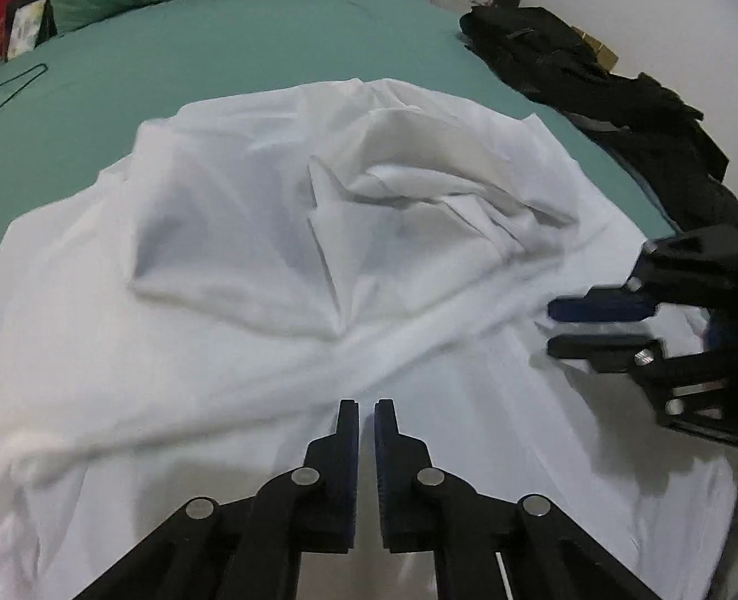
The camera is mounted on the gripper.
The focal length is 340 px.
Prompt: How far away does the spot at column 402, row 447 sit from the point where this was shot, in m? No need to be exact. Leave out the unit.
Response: 0.09

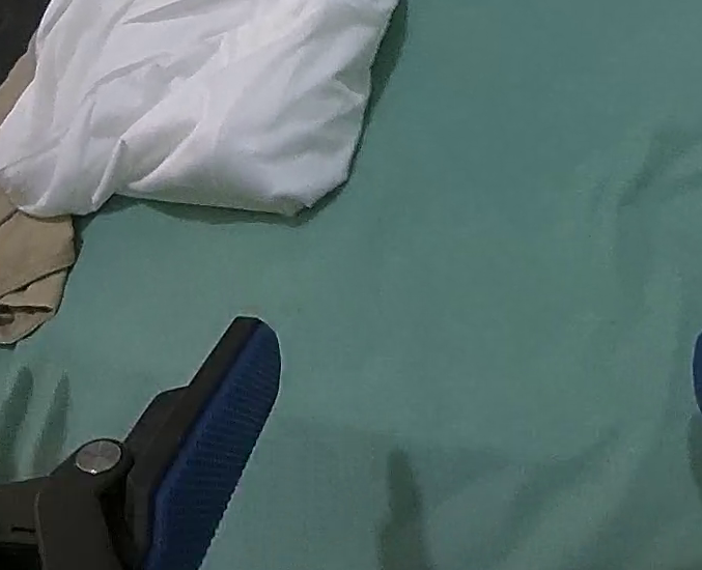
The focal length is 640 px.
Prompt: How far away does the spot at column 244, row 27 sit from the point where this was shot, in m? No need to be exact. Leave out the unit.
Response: 0.28

